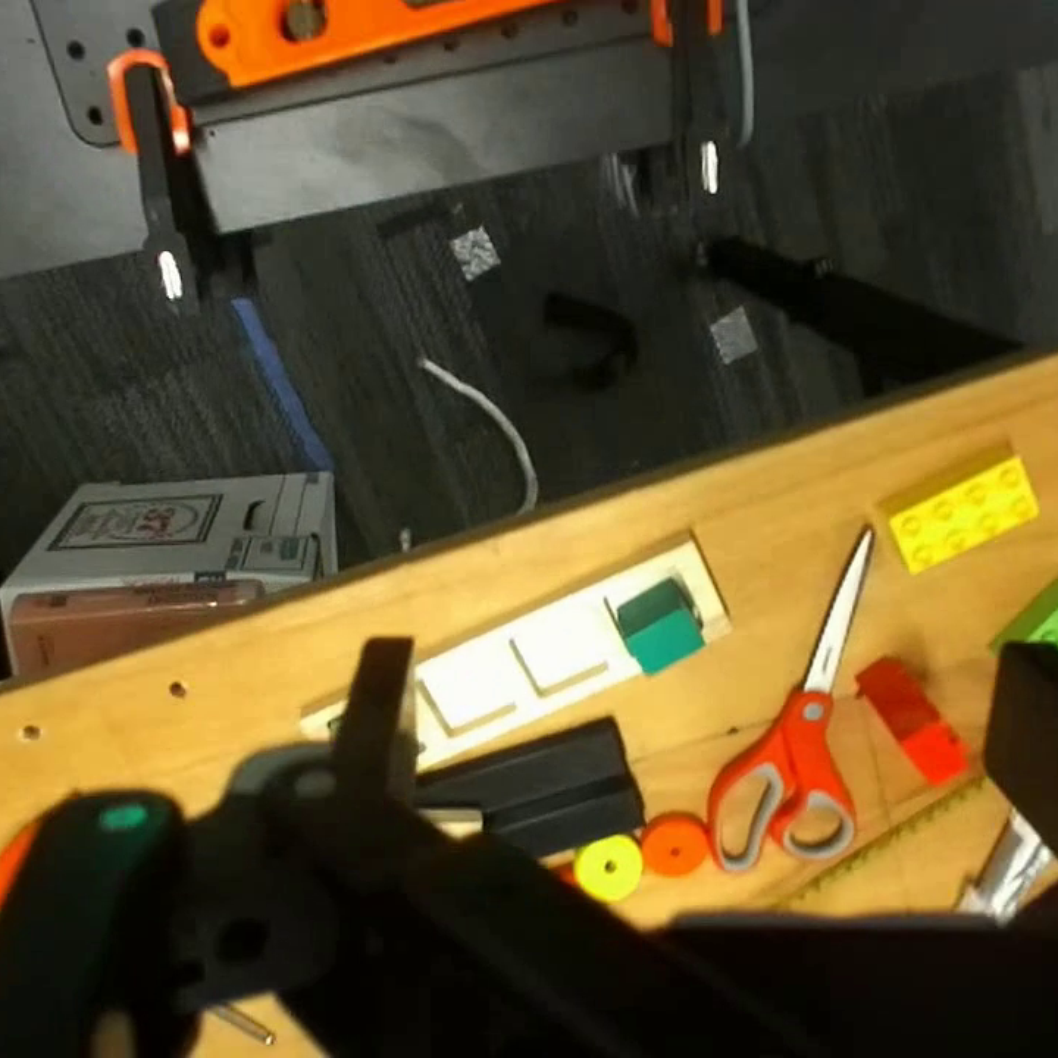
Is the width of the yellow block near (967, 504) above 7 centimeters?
no

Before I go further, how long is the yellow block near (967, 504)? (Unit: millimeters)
66 millimeters

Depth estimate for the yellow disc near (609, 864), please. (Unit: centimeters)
57.5 centimeters

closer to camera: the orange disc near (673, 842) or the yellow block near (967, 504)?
the yellow block

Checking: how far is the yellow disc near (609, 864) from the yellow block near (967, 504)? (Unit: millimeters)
259 millimeters

